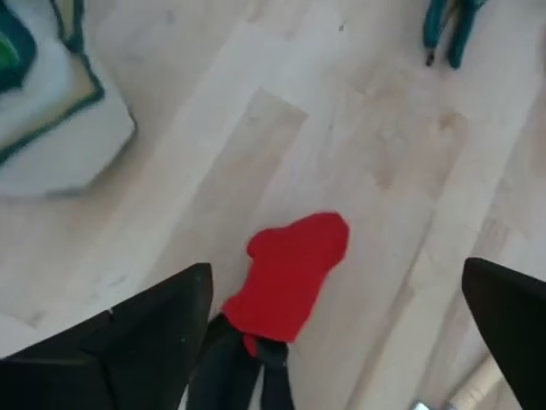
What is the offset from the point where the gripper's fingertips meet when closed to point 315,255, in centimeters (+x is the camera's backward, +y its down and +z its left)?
(-14.0, 1.4, -1.1)

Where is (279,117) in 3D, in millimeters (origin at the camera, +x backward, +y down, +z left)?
(-320, -75, -6)

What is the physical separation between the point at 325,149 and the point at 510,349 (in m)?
0.251

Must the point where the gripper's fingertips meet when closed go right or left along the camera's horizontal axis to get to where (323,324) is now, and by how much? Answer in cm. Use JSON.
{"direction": "right", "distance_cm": 2.3}

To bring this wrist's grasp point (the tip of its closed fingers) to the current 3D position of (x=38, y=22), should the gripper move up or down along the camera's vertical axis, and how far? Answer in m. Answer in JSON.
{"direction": "up", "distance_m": 0.113}

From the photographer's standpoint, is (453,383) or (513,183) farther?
(513,183)

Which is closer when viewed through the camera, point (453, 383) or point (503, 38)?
point (453, 383)

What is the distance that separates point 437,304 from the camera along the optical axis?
30.4 cm

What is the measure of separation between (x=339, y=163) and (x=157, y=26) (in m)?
0.195

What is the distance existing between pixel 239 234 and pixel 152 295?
0.706ft

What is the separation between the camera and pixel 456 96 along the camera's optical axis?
0.341 metres

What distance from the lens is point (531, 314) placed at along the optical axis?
0.245ft

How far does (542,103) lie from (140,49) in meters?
0.384

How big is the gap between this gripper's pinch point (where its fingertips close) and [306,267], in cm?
14.0

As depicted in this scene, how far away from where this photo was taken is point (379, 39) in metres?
0.342

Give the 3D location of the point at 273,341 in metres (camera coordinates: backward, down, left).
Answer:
(-0.234, 0.087, -0.001)

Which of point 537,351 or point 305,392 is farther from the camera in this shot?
point 305,392

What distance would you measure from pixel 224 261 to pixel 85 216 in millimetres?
111

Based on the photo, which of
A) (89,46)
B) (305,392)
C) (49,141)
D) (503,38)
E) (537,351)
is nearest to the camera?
(537,351)

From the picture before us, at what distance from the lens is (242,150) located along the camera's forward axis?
1.024ft

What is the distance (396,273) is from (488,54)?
241 millimetres

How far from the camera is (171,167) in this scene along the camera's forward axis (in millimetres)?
304

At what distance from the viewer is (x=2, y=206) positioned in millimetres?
288

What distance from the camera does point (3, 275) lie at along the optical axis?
0.280 m

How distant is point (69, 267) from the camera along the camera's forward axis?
0.285m

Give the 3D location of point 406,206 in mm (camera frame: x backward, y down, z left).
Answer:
(-317, 2, -118)

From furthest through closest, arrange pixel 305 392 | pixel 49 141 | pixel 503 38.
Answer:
pixel 503 38, pixel 305 392, pixel 49 141
